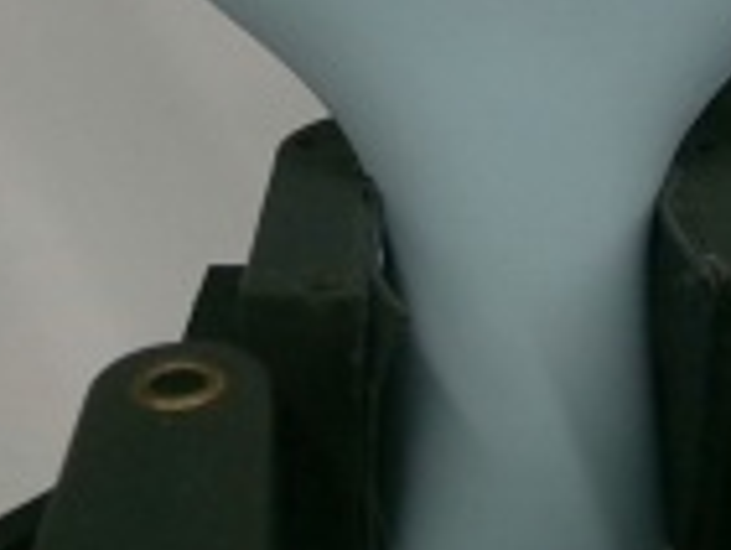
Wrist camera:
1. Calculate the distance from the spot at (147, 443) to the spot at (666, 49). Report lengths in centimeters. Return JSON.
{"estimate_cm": 4.6}
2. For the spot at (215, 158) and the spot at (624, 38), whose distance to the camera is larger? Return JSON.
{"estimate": "spot at (215, 158)"}
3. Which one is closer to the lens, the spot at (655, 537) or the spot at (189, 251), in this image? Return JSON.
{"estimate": "spot at (655, 537)"}
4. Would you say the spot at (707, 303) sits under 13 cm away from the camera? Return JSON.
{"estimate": true}
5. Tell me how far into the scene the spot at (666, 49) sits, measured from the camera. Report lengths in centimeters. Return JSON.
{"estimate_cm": 8.2}
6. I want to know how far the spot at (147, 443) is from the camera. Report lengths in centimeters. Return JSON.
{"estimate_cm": 6.5}
